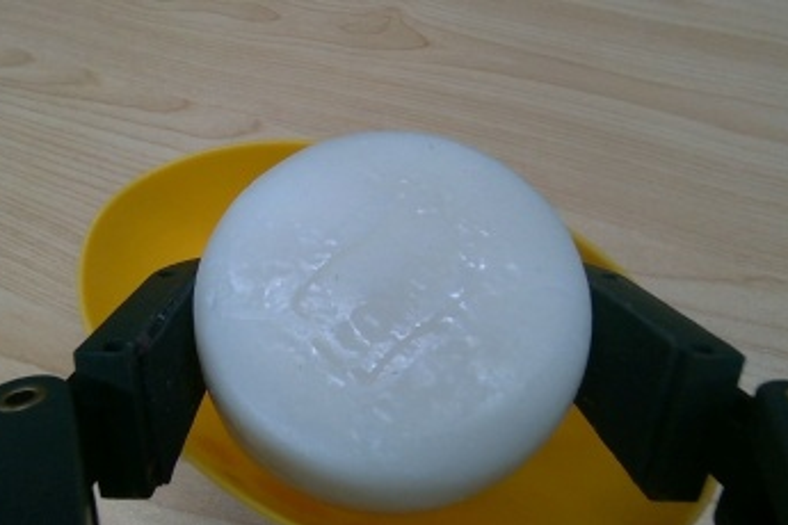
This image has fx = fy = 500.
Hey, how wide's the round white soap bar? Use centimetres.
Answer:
6.2 cm.
